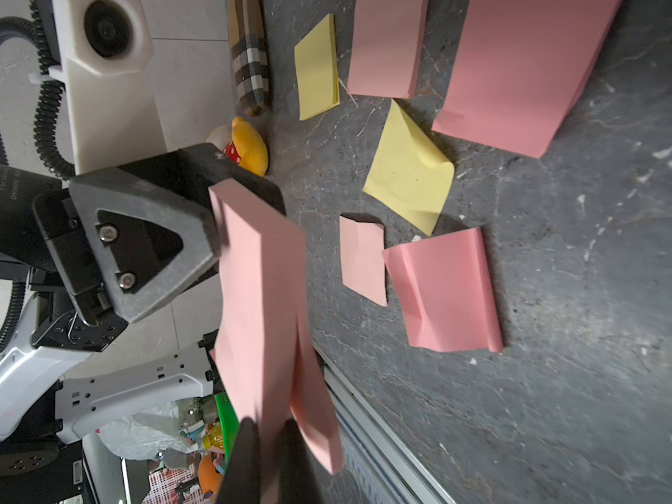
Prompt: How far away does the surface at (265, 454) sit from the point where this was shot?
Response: 0.088 meters

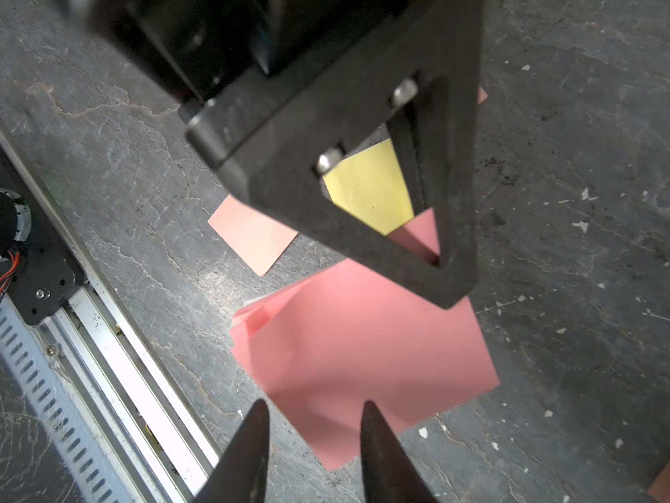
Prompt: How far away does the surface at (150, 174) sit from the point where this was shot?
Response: 0.272 meters

